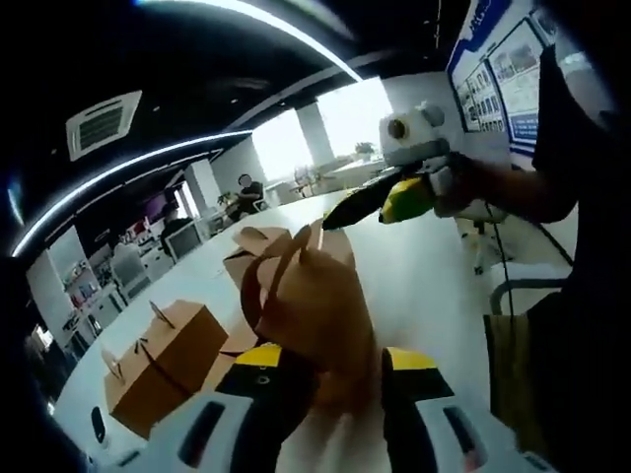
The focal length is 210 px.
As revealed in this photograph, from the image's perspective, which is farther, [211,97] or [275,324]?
[211,97]

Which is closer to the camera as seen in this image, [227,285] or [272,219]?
[227,285]

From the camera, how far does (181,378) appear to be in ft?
0.510

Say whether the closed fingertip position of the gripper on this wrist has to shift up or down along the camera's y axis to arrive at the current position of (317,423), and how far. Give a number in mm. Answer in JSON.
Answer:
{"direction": "down", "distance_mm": 95}

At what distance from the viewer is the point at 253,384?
0.220 ft

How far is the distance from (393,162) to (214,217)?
4.233 m

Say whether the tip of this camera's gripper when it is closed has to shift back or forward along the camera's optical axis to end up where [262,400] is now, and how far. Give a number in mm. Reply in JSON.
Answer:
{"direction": "back", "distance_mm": 66}

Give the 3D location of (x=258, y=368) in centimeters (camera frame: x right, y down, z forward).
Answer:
(-3.3, 5.2, 8.0)

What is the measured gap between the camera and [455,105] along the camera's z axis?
282.3cm

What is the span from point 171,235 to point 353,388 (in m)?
2.413

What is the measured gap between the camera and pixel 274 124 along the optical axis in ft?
13.677

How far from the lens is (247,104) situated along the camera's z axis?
10.377 feet

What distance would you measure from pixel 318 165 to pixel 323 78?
204.2cm

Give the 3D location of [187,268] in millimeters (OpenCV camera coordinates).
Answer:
(-587, 61, 705)

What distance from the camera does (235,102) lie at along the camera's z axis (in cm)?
280.5

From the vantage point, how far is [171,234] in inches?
71.68

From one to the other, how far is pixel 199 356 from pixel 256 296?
15.6 centimetres

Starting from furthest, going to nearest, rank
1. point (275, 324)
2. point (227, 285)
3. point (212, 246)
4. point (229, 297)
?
1. point (212, 246)
2. point (227, 285)
3. point (229, 297)
4. point (275, 324)

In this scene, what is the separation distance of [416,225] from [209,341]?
424 mm

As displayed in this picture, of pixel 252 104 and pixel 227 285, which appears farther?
pixel 252 104

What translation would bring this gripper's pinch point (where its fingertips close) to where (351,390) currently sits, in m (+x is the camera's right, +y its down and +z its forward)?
(0.021, 0.073, 0.033)

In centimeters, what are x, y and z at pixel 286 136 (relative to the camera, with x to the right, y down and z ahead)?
(-104.9, -275.6, 426.0)

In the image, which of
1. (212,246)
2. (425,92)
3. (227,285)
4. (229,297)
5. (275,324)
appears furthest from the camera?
(425,92)

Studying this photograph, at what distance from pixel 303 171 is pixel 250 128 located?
72.36 inches

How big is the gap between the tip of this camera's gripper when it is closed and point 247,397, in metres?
0.072

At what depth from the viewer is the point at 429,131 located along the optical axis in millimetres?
175

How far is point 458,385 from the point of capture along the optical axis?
0.404 ft
